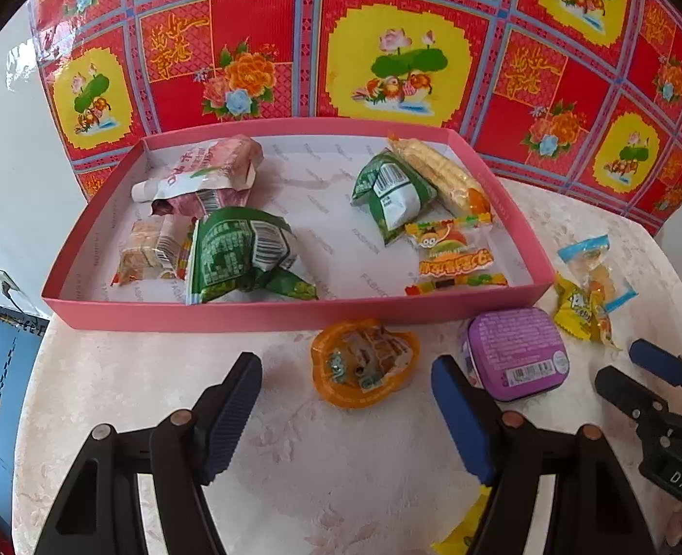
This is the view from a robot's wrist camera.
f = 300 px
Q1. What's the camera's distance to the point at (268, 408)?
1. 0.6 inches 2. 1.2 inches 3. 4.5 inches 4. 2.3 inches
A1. 3

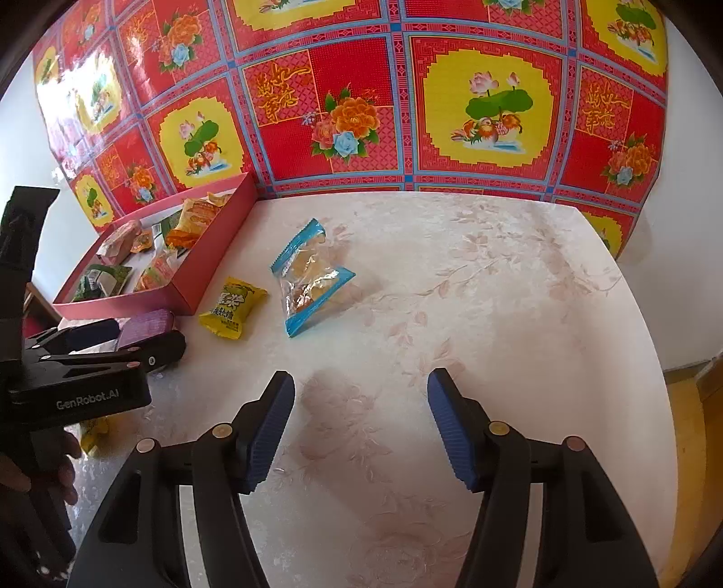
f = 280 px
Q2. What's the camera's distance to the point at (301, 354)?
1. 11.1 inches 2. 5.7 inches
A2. 2

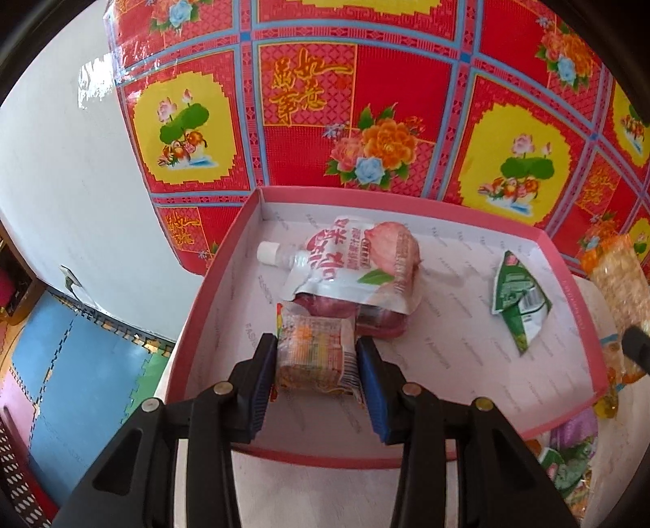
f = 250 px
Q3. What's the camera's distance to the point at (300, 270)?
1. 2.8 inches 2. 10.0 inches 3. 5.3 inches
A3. 3

